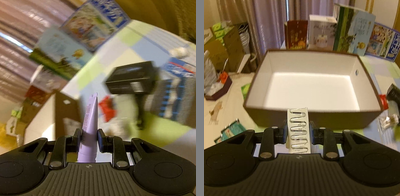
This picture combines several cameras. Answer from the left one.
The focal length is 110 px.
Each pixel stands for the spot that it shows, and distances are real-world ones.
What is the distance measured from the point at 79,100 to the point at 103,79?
0.471 ft

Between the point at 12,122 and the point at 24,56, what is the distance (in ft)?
3.167

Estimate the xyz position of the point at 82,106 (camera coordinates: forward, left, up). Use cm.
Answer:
(45.2, 6.4, -3.5)

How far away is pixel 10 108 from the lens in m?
1.587

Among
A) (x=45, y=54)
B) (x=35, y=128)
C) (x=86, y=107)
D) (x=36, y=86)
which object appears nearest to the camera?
(x=86, y=107)

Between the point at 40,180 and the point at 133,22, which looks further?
the point at 133,22

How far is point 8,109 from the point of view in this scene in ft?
5.017

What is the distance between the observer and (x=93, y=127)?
125mm

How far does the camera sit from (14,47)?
1070 millimetres

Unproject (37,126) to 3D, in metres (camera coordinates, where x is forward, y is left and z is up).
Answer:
(0.527, 0.323, -0.150)

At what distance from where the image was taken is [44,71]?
53.8cm

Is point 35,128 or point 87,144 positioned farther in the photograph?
point 35,128

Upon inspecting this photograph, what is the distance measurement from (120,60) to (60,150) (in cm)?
39.9

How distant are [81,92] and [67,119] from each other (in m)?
0.183

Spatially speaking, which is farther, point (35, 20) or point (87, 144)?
point (35, 20)

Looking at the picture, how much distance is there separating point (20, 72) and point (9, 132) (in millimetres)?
877

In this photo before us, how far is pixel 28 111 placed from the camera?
1211 mm

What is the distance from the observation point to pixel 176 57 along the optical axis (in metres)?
0.232

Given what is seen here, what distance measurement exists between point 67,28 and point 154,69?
0.440 meters

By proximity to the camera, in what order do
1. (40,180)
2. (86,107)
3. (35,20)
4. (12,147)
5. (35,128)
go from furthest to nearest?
(12,147), (35,20), (35,128), (86,107), (40,180)

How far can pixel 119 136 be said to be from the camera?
244 millimetres

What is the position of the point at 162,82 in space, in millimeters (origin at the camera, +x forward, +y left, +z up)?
(236, -153, 38)

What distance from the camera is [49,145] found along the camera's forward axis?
8.1 centimetres
